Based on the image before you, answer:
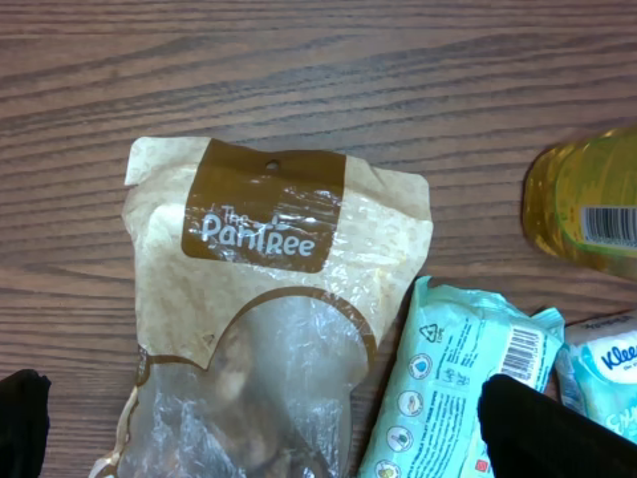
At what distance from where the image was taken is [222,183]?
0.637 ft

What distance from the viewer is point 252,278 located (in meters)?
0.20

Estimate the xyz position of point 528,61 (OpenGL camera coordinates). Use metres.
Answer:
(0.107, 0.091, -0.232)

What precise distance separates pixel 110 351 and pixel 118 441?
0.153 feet

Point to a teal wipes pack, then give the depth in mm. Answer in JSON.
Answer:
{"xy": [458, 385], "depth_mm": 222}

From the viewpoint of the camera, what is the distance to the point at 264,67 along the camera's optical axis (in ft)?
0.72

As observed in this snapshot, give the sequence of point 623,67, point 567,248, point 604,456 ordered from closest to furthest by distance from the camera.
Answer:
point 604,456 → point 567,248 → point 623,67

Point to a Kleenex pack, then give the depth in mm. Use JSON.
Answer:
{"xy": [631, 379], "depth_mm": 220}

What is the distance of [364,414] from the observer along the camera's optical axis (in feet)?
0.79

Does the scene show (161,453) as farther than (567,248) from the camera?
No

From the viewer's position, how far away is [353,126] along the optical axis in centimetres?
22.6

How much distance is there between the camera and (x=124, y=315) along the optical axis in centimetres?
22.4

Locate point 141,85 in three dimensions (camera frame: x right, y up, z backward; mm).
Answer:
(-92, 80, -215)

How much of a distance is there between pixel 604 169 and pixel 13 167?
277mm

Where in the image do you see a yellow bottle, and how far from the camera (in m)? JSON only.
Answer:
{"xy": [617, 199], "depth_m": 0.175}

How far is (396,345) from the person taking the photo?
239mm

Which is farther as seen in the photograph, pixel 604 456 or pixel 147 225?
pixel 147 225

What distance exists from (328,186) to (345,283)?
4.8 cm

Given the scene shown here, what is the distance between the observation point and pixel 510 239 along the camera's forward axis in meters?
0.24

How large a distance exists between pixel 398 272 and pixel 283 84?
4.41 inches
